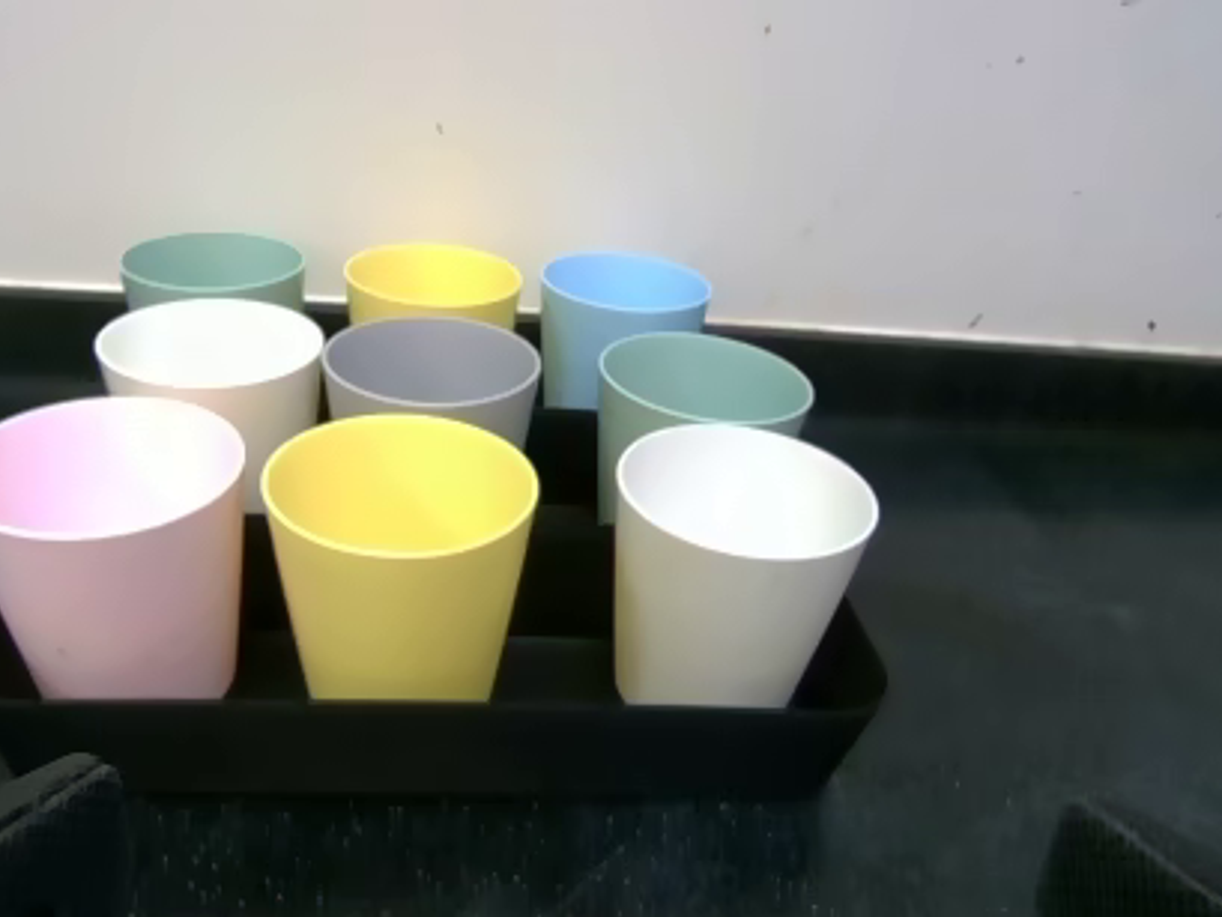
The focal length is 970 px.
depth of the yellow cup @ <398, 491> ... 32.2 cm.
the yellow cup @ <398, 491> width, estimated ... 6.9 cm.
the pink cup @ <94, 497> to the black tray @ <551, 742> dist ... 16.1 cm.
